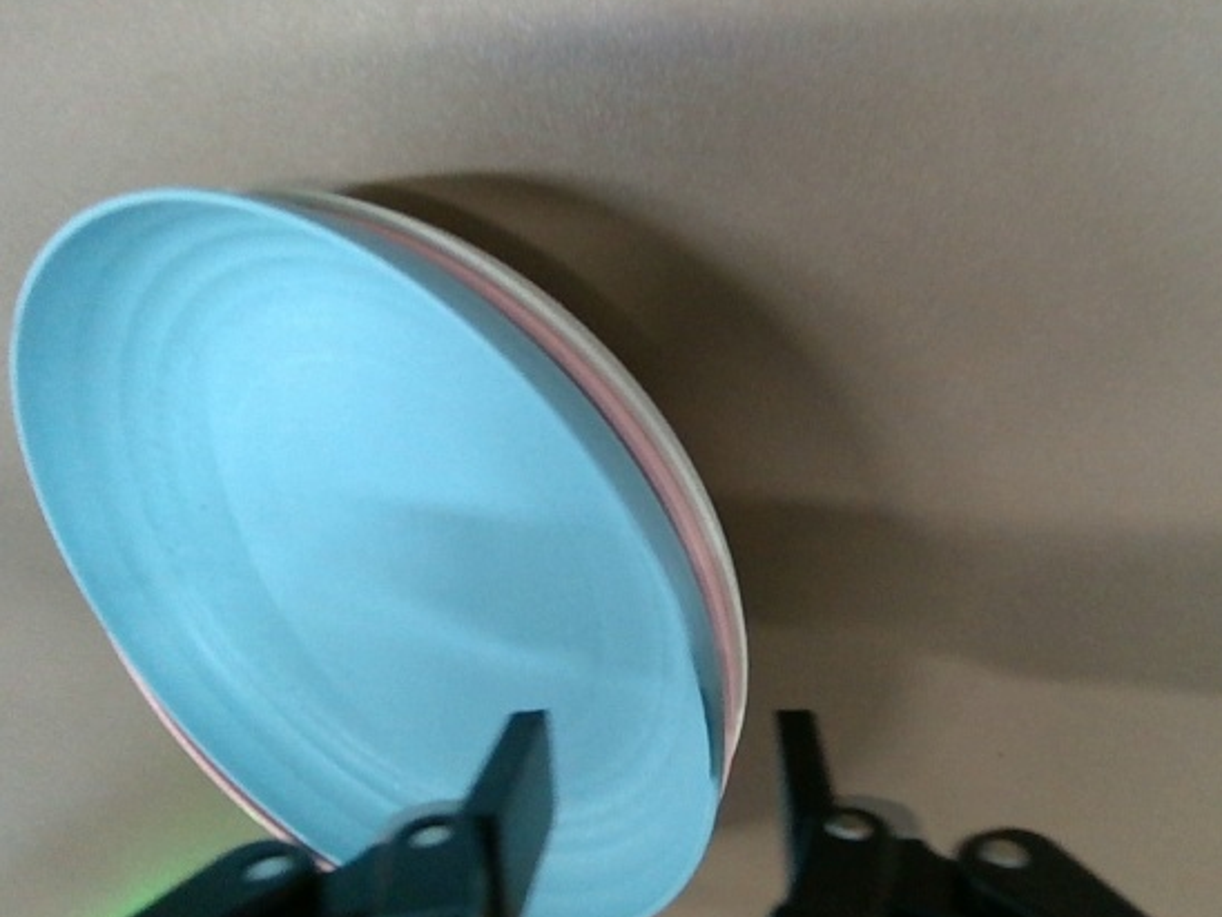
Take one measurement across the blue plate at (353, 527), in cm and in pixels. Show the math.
True span ≈ 17.9 cm
Edge pixels: (56, 238), (690, 872)
Apparent span = sqrt((690 - 56)^2 + (872 - 238)^2) = 897 px
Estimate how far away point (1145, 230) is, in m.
0.145
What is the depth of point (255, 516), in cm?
22.9
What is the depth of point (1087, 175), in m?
0.145
